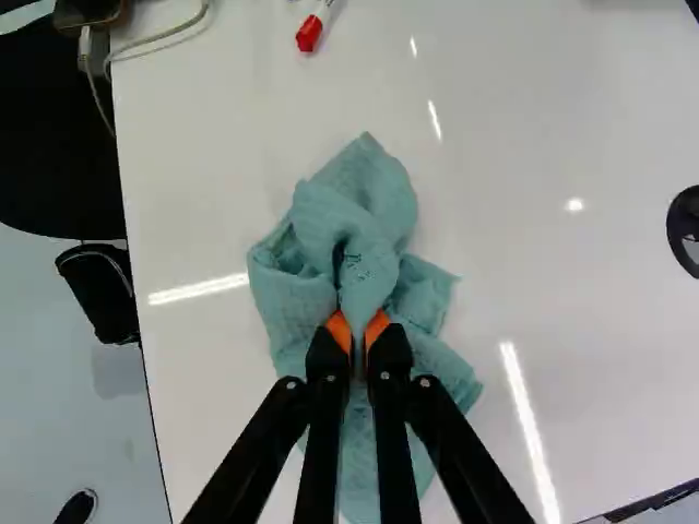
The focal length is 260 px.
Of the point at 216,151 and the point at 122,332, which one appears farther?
the point at 122,332

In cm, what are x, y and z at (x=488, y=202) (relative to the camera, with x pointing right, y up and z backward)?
(11.3, 6.1, -22.6)

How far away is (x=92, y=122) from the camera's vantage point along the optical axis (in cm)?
44.2

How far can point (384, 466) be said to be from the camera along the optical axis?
3.51 inches

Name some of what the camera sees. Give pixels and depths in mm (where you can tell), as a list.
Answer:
- towel [366,207]
- red-capped marker [310,32]: 236 mm

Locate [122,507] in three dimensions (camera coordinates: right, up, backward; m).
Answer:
(-0.887, -0.885, -0.936)

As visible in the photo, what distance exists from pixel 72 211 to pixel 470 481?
2.456 ft

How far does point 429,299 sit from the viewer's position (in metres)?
0.188

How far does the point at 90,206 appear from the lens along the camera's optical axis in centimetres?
48.6

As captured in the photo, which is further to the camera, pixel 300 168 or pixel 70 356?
pixel 70 356

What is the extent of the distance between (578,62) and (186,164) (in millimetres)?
381

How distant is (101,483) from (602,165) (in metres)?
1.664

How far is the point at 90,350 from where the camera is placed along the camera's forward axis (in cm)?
100.8

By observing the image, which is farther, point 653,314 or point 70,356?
point 70,356

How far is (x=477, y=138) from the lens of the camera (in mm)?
233

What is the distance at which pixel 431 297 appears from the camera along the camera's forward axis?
18.8 centimetres

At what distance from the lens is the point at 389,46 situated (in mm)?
246

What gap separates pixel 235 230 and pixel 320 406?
0.178m
